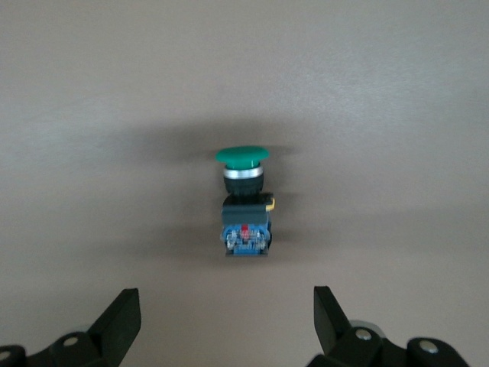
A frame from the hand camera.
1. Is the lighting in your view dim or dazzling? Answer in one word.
Dim
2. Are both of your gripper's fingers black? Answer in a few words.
Yes, both are black.
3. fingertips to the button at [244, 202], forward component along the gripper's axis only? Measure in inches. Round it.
2in
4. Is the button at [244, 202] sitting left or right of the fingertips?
Right
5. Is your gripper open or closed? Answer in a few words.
It is open.
